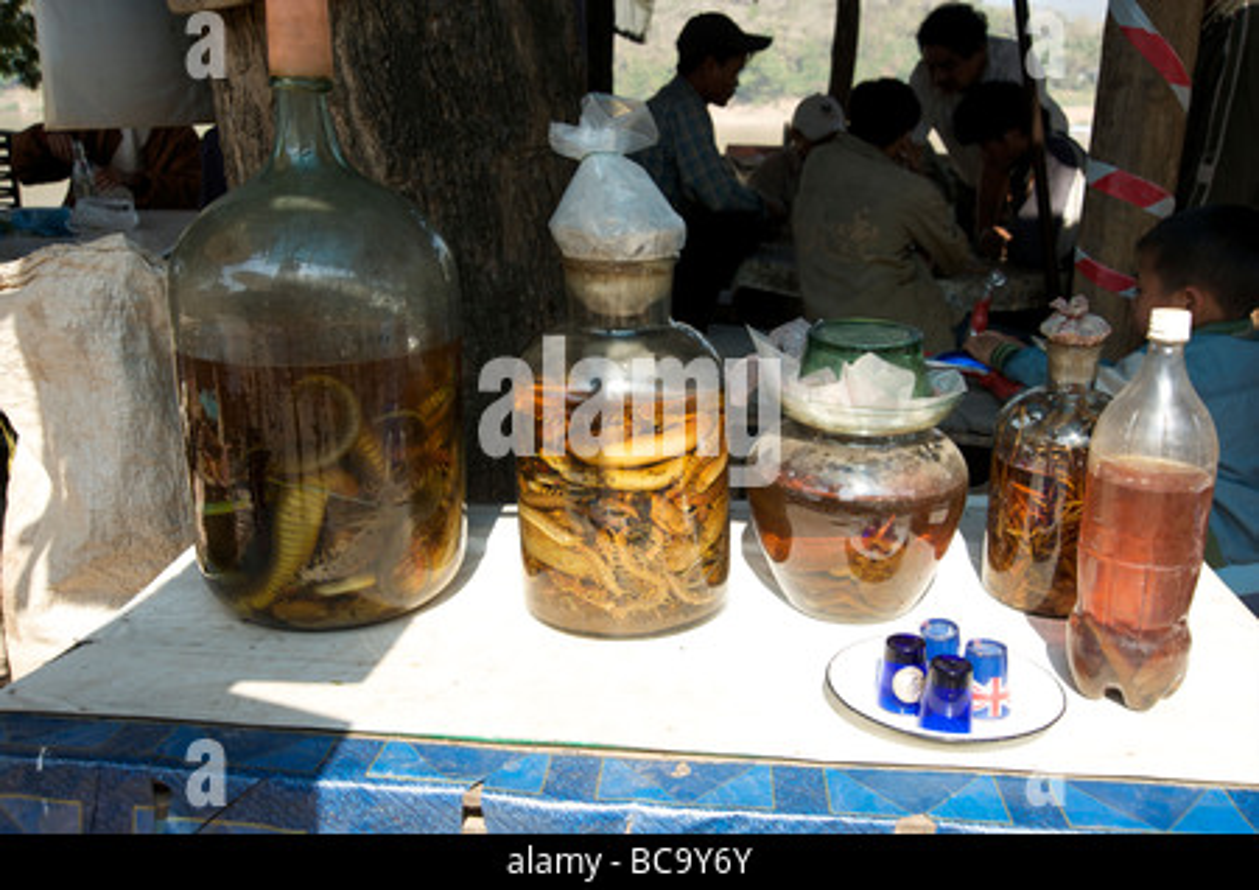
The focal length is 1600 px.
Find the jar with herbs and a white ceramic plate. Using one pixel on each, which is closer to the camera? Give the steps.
Jar with herbs: pixel (1044, 471), depth ≈ 143.0 cm
White ceramic plate: pixel (1016, 723), depth ≈ 129.0 cm
Comparison: 129.0 < 143.0
Answer: white ceramic plate
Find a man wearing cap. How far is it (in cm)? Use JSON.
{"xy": [706, 166], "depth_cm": 373.8}
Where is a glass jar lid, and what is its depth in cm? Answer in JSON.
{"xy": [865, 342], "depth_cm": 143.0}
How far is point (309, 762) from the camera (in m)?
1.283
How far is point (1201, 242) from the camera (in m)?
2.053
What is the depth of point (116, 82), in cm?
194.6
